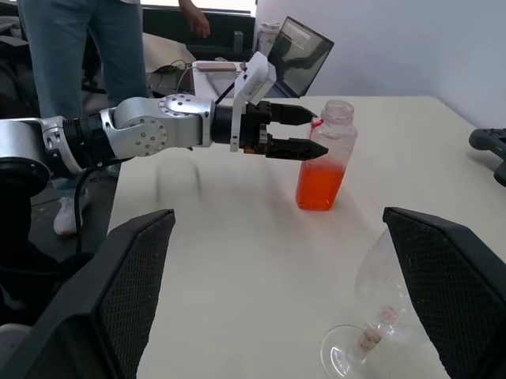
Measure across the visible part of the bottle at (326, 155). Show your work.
Real span ≈ 15.5 cm
Opposite edges: (313, 210), (341, 101)
Apparent span = √((341 − 313)² + (210 − 101)²) = 113 px
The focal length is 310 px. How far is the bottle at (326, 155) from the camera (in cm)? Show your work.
Distance = focal length × real span ÷ apparent span = 310 × 15.5 ÷ 113 = 42.5 cm
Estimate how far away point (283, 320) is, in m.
0.32
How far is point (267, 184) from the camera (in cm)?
48.6
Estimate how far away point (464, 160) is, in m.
0.59
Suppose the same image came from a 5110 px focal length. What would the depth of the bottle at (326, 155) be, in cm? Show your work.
Distance = focal length × real span ÷ apparent span = 5110 × 15.5 ÷ 113 = 700.9 cm
